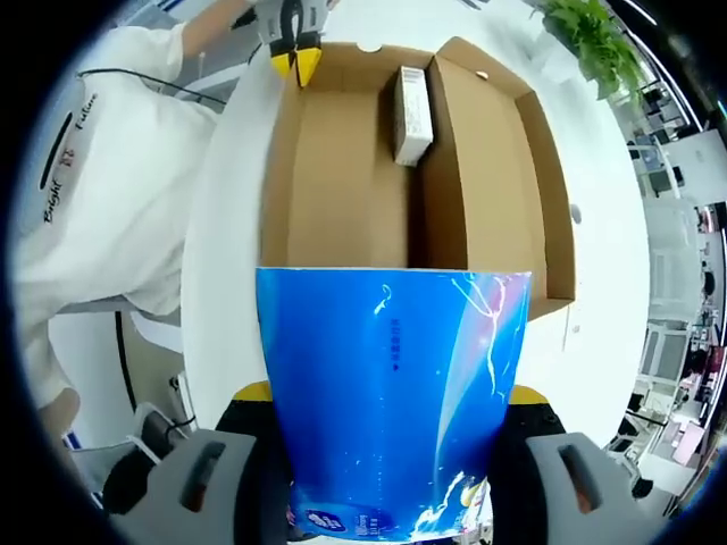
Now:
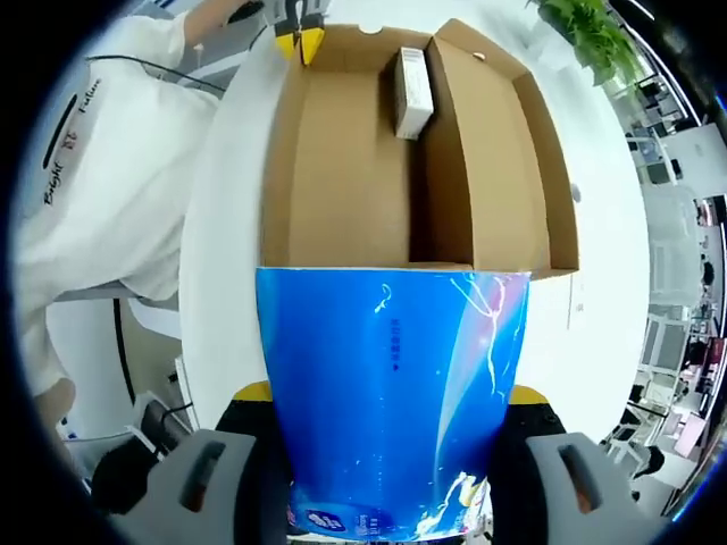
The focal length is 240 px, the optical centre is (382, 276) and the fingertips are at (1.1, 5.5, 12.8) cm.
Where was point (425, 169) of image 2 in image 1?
[423, 198]
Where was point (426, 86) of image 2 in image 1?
[426, 110]
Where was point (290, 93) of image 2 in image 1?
[286, 114]
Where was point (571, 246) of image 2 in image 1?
[569, 275]
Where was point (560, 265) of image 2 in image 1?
[557, 294]
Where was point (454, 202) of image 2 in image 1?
[451, 230]
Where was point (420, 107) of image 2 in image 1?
[420, 135]
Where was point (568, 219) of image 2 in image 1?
[566, 242]
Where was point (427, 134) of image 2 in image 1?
[426, 161]
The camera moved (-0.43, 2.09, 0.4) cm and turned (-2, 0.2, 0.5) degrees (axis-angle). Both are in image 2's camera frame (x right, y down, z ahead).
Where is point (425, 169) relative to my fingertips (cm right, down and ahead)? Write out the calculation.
In image 1: (423, 198)
Lens distortion: too large to triangulate
Depth by eye ≈ 25.1 cm
Right of the camera ≈ 4.9 cm
Down from the camera ≈ -12.2 cm
From the fingertips = (right, down, depth) - fingertips = (4.9, -12.2, 25.1) - (1.1, 5.5, 12.8) = (3.8, -17.7, 12.3) cm
If I closed now, would that point be between the fingertips? no
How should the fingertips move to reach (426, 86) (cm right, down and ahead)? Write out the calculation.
In image 1: (426, 110)
Lens distortion: too large to triangulate
Depth by eye ≈ 19.3 cm
Right of the camera ≈ 4.7 cm
Down from the camera ≈ -20.3 cm
From the fingertips = (right, down, depth) - fingertips = (4.7, -20.3, 19.3) - (1.1, 5.5, 12.8) = (3.6, -25.8, 6.5) cm
If I closed now, would that point be between the fingertips? no
